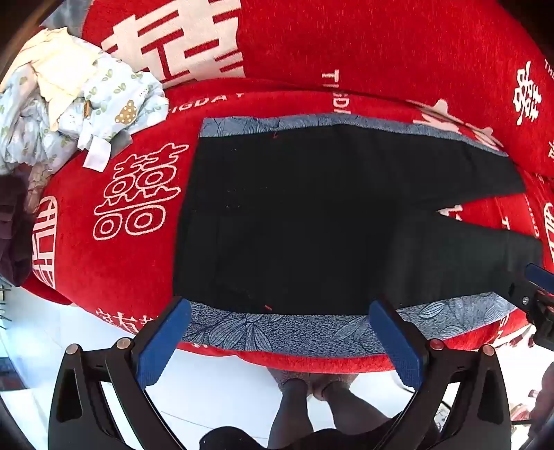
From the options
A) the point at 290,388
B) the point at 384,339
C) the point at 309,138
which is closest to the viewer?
the point at 384,339

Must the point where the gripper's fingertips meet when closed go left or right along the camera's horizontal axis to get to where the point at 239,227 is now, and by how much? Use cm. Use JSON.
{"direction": "left", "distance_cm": 6.1}

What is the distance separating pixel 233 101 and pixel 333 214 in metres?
0.36

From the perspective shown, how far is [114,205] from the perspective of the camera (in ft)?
1.16

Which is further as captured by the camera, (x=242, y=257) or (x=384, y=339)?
(x=242, y=257)

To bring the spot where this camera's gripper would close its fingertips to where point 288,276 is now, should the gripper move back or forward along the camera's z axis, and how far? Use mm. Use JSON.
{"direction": "forward", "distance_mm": 166}

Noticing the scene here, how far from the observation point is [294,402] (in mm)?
533

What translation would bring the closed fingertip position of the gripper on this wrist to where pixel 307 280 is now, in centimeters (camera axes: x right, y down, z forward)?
(4.0, 3.3, 16.1)

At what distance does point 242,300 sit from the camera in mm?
296

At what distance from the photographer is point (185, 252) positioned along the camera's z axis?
321mm

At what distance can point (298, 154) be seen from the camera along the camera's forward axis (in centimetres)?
36.1

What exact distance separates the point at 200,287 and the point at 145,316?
5.76 inches

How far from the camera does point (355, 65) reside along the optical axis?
347mm

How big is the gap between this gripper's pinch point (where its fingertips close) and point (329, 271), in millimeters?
175

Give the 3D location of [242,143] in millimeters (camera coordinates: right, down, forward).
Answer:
(-73, -175, 388)

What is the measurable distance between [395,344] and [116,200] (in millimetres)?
508

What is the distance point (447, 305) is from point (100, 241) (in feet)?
2.21

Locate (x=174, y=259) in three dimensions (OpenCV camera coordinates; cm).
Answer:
(-17.3, 4.4, 32.0)

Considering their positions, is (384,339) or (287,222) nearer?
(384,339)

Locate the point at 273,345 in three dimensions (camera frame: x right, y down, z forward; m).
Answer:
(-0.008, 0.163, 0.274)

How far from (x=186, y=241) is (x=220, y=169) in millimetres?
144

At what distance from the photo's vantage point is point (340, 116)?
0.38m

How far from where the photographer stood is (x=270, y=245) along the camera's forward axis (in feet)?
1.02

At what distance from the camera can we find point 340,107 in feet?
1.32

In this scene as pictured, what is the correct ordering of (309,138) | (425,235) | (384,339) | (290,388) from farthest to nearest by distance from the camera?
(290,388) > (309,138) > (425,235) > (384,339)

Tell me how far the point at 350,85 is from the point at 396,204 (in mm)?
319

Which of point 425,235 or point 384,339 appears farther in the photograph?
point 425,235
